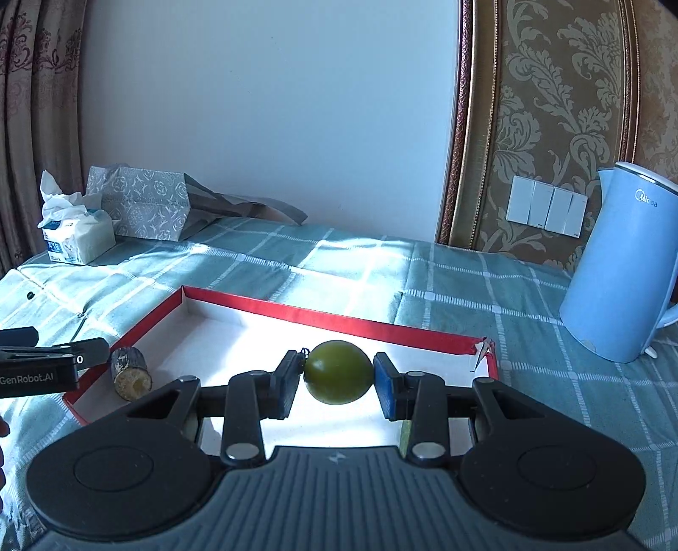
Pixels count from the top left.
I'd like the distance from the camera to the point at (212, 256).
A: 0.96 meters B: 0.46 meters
B
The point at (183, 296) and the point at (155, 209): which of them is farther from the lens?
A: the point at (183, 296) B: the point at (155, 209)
B
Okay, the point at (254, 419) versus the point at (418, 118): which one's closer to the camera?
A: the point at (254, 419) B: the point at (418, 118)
A
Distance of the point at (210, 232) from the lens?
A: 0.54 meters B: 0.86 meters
A
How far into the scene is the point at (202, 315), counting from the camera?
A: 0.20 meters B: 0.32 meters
B
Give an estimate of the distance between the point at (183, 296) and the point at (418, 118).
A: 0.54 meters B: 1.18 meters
A
